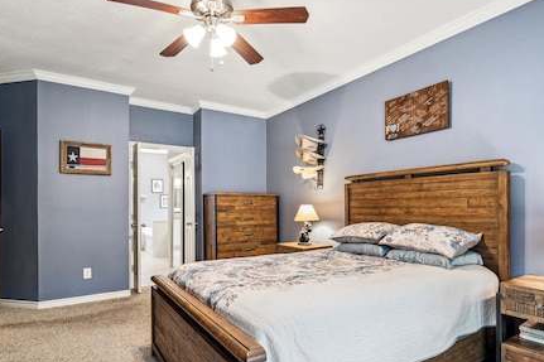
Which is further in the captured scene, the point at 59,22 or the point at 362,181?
the point at 362,181

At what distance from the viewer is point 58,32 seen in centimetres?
306

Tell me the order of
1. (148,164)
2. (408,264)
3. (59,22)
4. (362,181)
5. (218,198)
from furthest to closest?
(148,164) > (218,198) > (362,181) > (59,22) > (408,264)

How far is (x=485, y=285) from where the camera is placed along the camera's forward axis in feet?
7.08

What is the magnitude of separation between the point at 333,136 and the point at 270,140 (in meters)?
1.43

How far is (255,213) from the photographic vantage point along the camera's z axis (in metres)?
4.87

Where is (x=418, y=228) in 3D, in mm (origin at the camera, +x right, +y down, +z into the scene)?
(1163, 390, 2626)

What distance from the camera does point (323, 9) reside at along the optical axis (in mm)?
2726

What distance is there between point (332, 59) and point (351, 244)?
75.5 inches

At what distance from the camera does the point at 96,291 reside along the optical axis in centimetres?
407

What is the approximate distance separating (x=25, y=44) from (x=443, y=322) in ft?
13.6

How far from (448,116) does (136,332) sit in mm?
3403

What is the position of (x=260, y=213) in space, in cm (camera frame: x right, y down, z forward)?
(-17, 50, 491)

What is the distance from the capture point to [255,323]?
4.30 ft

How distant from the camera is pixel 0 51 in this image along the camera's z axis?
341cm

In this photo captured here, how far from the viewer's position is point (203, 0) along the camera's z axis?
2.17 meters

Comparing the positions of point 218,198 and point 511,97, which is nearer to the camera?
point 511,97

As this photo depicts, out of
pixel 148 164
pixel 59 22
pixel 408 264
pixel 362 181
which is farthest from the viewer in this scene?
pixel 148 164

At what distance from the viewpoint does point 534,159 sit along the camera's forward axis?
7.78 feet

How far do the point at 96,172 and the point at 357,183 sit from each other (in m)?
3.17

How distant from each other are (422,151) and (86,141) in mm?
3826

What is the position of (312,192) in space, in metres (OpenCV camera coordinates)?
(0.54, 0.17, 4.48)
